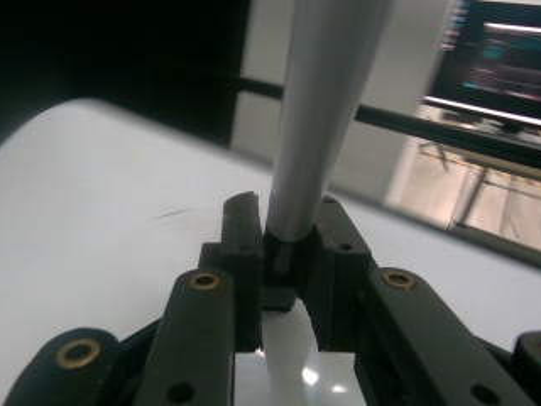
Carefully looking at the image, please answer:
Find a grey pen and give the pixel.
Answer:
(316, 127)

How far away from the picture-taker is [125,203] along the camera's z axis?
14.9cm

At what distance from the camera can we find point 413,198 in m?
2.584

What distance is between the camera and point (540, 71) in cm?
116.2

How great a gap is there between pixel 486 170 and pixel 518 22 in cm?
44.5

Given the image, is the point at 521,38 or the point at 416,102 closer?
the point at 521,38

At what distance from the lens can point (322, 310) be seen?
81 millimetres

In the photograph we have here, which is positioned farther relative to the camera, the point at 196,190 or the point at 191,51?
the point at 191,51

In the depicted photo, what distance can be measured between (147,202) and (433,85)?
4.447 feet

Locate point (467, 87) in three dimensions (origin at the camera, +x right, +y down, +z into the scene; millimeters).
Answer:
(650, -384, 1255)

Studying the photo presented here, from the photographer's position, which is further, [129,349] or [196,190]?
[196,190]

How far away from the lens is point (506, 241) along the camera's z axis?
55.27 inches

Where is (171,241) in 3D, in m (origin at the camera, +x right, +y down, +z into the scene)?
(-0.037, 0.014, 0.136)

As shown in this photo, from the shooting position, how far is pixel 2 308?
132 millimetres

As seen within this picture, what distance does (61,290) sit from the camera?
5.19 inches

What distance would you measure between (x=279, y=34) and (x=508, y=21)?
719 millimetres

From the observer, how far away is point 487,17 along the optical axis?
3.814 feet

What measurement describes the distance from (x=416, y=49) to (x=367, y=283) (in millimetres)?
1381
